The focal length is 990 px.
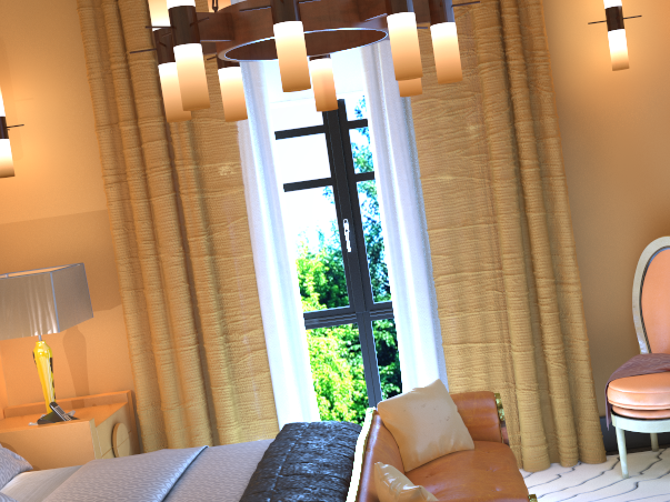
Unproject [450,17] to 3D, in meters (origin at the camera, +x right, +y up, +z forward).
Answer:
(0.40, 0.80, 3.35)

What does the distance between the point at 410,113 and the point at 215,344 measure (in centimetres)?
160

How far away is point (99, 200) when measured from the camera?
5473mm

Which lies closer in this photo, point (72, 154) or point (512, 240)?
point (512, 240)

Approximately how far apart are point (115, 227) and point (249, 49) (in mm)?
1954

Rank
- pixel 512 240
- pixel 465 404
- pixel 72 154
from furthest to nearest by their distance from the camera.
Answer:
pixel 72 154
pixel 512 240
pixel 465 404

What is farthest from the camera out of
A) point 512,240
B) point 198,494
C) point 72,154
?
point 72,154

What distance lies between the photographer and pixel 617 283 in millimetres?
5263

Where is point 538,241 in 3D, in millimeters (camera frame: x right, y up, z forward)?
(1056, 49, 5063)

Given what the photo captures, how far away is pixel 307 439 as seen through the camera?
4185mm

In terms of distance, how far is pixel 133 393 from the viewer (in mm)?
5542

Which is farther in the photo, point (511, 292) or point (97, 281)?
point (97, 281)

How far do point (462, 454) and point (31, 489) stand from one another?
1872mm

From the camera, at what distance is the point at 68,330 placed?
5546 millimetres

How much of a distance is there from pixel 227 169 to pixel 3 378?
1.74 m

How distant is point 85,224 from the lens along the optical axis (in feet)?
18.0

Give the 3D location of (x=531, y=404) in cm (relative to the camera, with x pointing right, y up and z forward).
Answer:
(103, -81, 512)

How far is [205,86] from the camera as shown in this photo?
3111 millimetres

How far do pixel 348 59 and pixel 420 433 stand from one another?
226cm

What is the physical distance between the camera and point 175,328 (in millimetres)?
5266

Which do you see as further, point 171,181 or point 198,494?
point 171,181

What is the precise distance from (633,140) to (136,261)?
274 centimetres

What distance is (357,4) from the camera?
3.17m
